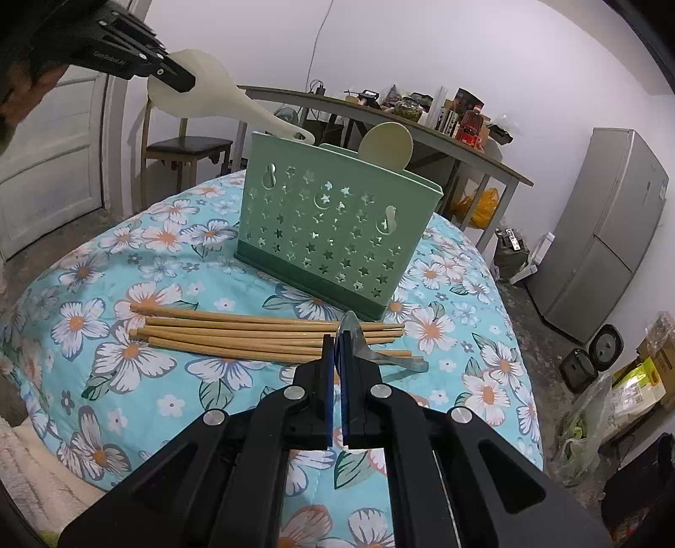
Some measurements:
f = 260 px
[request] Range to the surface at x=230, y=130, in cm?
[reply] Approx. 154.8 centimeters.
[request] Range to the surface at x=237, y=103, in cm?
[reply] Approx. 17.1 centimeters.
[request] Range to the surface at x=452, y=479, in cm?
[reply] Approx. 4.9 centimeters.
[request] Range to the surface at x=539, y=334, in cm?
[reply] Approx. 131.1 centimeters.
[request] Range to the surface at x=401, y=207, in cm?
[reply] Approx. 20.0 centimeters.
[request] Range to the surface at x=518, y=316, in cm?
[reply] Approx. 141.8 centimeters.
